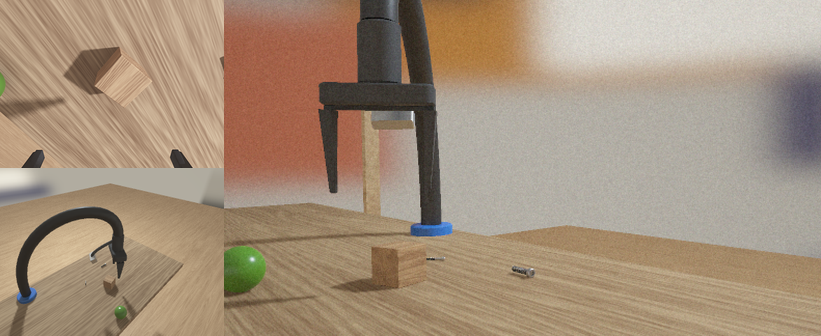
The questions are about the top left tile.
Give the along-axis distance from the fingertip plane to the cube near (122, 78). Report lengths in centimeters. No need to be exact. 7 cm
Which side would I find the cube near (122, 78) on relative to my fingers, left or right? Right
